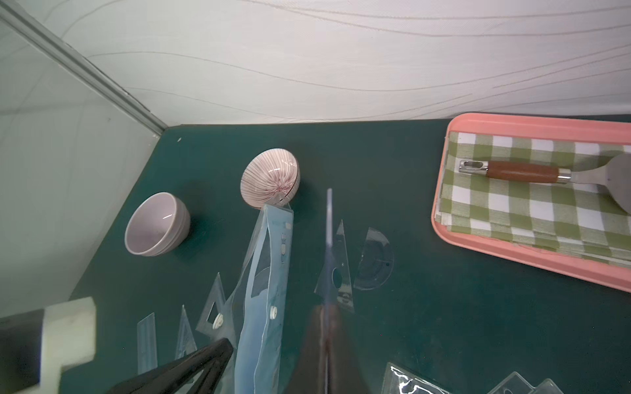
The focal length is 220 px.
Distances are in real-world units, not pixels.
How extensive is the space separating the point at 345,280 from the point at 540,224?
0.273 m

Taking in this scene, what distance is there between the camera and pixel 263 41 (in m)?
0.388

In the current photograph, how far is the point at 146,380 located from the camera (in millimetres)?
150

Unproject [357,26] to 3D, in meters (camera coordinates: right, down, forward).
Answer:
(0.053, -0.242, 0.347)

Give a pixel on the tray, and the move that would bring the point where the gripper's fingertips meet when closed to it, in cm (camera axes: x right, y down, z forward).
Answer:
(547, 125), offset (34.6, -14.7, 24.7)

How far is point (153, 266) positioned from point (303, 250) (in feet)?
1.066

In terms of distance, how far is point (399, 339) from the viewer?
28.9 centimetres

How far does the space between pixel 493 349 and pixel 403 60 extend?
1.321ft

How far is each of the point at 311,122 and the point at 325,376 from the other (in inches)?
19.36

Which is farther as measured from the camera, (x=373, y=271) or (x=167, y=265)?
(x=167, y=265)

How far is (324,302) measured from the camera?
334 mm

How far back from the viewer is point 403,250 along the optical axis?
33.6cm

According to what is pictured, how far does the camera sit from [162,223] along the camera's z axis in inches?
17.94

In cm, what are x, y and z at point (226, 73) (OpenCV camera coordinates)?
(-20.1, -22.9, 45.7)

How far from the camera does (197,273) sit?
1.363 ft

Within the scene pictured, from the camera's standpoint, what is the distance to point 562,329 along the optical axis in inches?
9.95

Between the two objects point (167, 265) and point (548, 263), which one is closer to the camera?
point (548, 263)

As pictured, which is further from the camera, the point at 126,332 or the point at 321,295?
the point at 126,332
